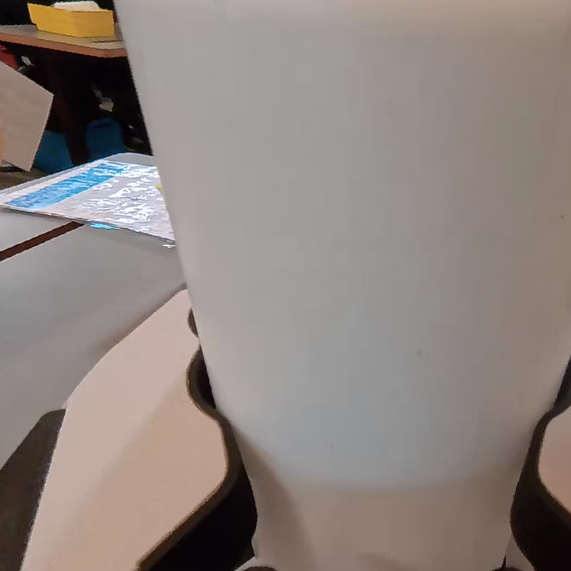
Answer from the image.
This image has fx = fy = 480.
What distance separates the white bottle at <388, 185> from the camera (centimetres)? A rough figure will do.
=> Maybe 5 centimetres.
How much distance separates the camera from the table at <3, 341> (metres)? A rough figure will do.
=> Maybe 0.47 metres.
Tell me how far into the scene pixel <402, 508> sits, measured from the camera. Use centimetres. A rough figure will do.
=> I'd say 8 centimetres.
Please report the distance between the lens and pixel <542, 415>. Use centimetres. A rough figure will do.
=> Pixel <542, 415> sits about 8 centimetres away.
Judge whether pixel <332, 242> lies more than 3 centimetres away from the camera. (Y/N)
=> Y
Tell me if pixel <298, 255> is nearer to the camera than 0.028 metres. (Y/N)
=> N
